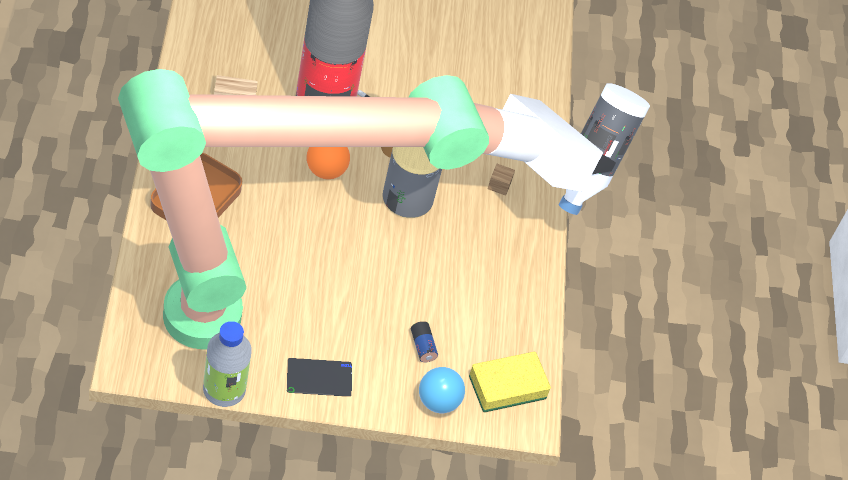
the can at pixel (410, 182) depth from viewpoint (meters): 2.5
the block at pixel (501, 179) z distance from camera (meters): 2.6
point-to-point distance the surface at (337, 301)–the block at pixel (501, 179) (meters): 0.3
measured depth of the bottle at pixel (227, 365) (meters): 2.3
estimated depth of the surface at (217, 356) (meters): 2.3
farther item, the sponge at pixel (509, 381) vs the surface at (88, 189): surface at (88, 189)
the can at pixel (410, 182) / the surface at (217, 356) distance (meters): 0.4
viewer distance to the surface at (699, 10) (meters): 4.0
